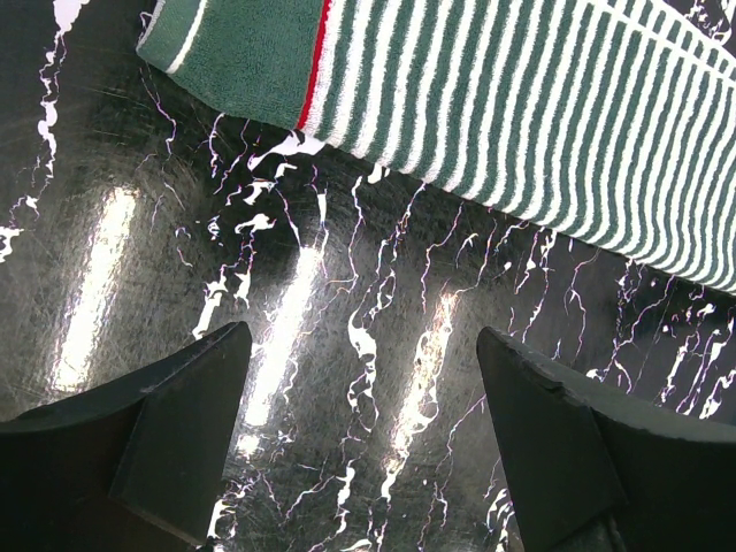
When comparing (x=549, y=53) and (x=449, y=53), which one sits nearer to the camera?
(x=449, y=53)

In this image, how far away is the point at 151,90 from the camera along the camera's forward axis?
0.233 m

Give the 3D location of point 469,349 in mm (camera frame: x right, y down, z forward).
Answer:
(74, 51, 332)

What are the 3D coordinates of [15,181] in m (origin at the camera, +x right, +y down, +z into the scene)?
(-0.176, -0.049, 0.220)

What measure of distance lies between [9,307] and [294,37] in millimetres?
208

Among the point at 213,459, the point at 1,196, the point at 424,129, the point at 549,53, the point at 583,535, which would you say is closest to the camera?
the point at 583,535

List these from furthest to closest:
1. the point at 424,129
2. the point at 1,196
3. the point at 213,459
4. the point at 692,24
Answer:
1. the point at 692,24
2. the point at 424,129
3. the point at 1,196
4. the point at 213,459

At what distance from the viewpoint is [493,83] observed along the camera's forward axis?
0.297 meters

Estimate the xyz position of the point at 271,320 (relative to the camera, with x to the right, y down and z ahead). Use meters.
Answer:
(-0.060, 0.025, 0.278)

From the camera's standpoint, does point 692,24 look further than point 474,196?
Yes

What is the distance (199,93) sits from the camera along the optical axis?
0.777 feet

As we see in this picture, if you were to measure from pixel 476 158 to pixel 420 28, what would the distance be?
3.43 inches

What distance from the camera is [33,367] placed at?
0.781 ft

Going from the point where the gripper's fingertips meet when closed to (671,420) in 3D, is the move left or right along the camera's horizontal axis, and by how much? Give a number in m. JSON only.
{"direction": "right", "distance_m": 0.052}

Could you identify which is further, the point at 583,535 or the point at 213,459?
the point at 213,459

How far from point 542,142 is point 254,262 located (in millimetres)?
216

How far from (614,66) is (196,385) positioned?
36.6 cm

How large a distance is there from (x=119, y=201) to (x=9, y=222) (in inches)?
2.00

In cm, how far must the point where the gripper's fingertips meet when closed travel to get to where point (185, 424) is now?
6.6

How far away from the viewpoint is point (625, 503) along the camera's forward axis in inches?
2.60

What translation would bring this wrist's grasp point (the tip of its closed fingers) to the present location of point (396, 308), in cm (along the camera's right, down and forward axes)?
(2.0, 0.0, 15.6)

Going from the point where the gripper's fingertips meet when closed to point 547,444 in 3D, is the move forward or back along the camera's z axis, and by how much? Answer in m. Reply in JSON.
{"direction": "back", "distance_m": 0.057}

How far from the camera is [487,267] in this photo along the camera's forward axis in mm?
324

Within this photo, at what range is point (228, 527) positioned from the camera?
29.3cm

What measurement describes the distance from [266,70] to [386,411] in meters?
0.231

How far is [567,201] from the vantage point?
0.322 m

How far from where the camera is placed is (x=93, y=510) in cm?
6.6
